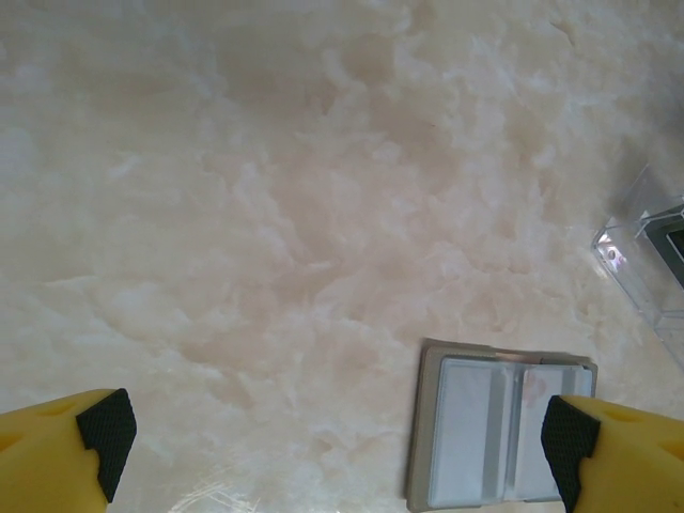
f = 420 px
Out of the pale marbled tabletop near (x=267, y=214) and the flat grey bifold card holder near (x=496, y=438), closest to the camera is the pale marbled tabletop.
The camera depth at the spot at pixel (x=538, y=234) is 31.3 cm.
The range from the camera to the spot at pixel (x=345, y=58) is 26.1 cm.
From the lens, the spot at pixel (x=465, y=72) is about 29.3 cm away.
Of the spot at pixel (x=541, y=264) and the spot at pixel (x=295, y=221), the more remote from the camera is the spot at pixel (x=541, y=264).
